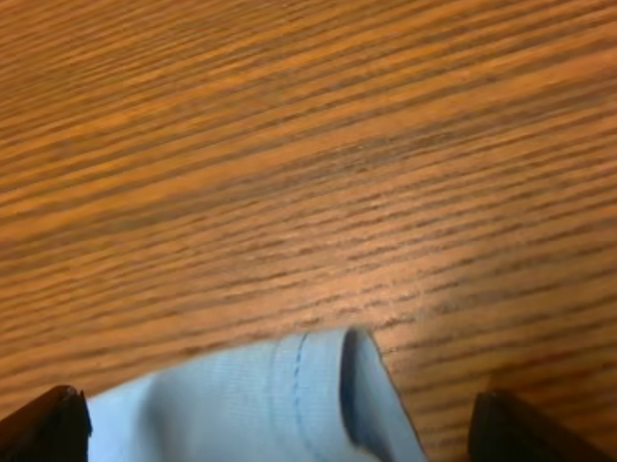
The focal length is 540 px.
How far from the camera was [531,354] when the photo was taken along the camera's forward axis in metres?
0.109

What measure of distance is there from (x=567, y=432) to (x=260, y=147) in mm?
89

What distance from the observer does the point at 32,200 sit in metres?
0.142

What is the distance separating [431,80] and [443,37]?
0.012m

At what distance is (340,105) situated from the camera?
0.432 ft

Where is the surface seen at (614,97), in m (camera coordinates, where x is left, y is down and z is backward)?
(-0.066, -0.029, -0.120)

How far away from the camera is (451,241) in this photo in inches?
4.65

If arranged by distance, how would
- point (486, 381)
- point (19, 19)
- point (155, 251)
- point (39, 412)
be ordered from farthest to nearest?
point (19, 19)
point (155, 251)
point (486, 381)
point (39, 412)

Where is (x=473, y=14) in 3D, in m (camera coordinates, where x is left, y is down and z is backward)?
(-0.040, -0.052, -0.131)

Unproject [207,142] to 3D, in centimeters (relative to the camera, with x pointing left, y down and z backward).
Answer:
(2.6, -2.3, -13.6)

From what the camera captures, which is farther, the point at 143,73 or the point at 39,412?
the point at 143,73

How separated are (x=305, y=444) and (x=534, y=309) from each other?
54 mm

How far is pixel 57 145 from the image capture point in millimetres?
146

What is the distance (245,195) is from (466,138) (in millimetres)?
53

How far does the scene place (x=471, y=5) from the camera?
13.2cm

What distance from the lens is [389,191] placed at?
12.4cm

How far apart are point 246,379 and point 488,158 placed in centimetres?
7.2

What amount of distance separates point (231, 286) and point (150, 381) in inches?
1.12

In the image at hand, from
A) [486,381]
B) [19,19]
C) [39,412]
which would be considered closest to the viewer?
[39,412]

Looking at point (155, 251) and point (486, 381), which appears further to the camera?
point (155, 251)

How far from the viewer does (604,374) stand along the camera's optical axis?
10.6 centimetres

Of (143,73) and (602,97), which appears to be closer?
(602,97)

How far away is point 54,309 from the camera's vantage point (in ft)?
0.435
